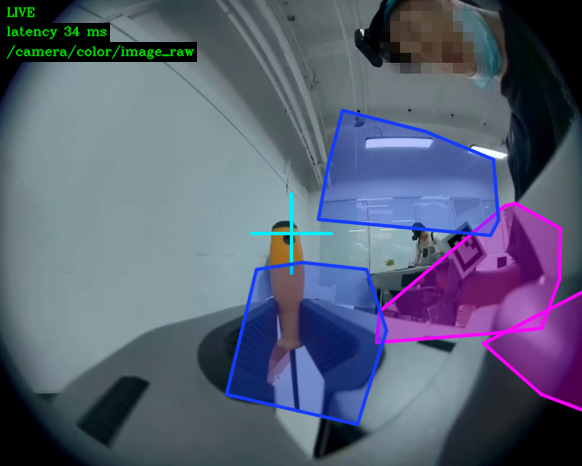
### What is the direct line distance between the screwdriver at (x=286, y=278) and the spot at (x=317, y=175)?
2.95 m

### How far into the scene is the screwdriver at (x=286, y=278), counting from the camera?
0.10 m

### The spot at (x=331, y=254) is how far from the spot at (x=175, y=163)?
3.03 m

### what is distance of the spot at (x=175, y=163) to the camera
0.58 m

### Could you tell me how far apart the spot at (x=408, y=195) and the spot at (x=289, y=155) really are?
2.87 m

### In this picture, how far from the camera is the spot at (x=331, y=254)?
3.01 m

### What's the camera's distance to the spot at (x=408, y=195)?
2.56 m

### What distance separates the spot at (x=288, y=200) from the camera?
2.13 m

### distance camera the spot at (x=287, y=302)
0.10 m

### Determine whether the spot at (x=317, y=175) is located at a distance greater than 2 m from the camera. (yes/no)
yes

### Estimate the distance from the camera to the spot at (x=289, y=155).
2.26 m

